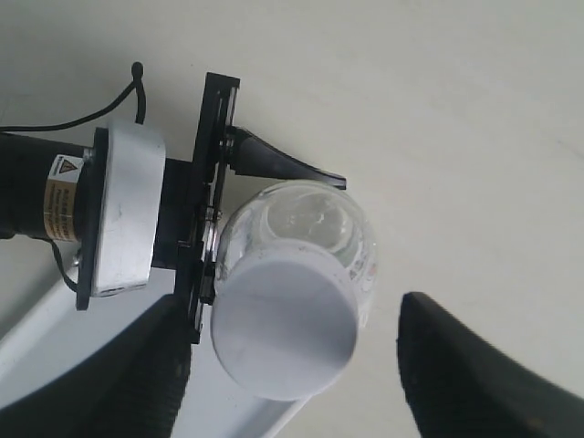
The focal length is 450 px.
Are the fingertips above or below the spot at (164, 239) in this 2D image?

below

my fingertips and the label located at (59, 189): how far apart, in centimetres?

~17.3cm

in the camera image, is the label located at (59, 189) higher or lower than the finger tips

higher

